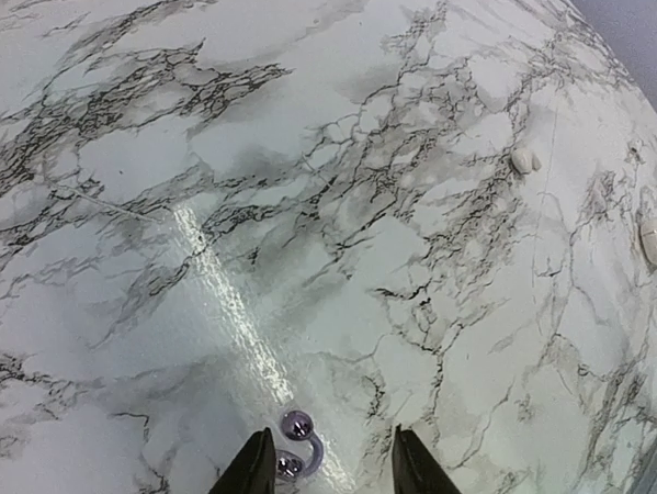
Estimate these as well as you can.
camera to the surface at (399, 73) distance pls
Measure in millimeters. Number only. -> 224
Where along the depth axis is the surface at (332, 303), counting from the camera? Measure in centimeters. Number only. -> 16.4
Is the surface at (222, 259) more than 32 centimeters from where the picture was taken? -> Nope
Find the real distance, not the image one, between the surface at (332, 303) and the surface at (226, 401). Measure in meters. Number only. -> 0.063
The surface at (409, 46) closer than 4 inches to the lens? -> Nope
